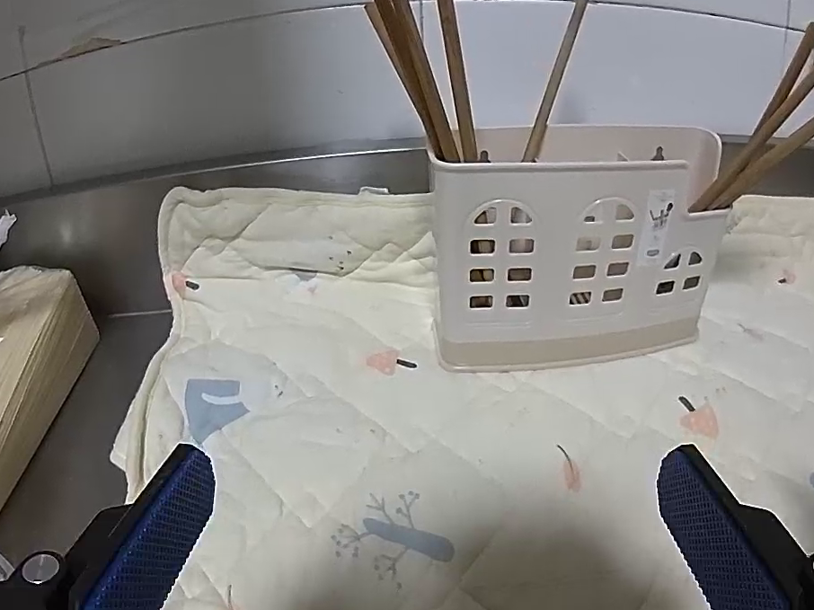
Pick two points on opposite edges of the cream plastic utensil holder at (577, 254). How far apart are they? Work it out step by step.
Physical size ≈ 15.5 cm
Edges: (577, 125), (586, 361)
Size in pixels = sqrt((586 - 577)^2 + (361 - 125)^2) = 236 px
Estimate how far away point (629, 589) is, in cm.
22.2
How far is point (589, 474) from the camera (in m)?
0.283
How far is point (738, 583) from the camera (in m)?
0.070
